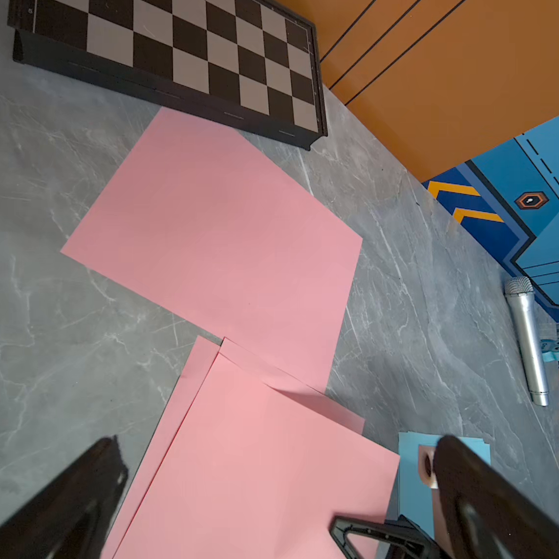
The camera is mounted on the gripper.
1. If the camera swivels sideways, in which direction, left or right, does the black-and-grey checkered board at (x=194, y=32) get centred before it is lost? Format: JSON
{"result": "left"}
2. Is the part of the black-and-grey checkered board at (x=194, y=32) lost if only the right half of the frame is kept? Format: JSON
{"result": "yes"}
